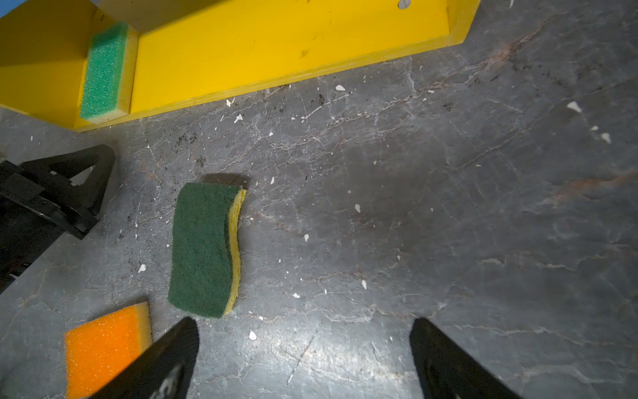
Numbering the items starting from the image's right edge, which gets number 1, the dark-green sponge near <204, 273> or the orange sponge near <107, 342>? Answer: the dark-green sponge
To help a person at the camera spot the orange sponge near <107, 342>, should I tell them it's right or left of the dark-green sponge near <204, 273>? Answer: left
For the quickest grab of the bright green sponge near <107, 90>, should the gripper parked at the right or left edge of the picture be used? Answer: left
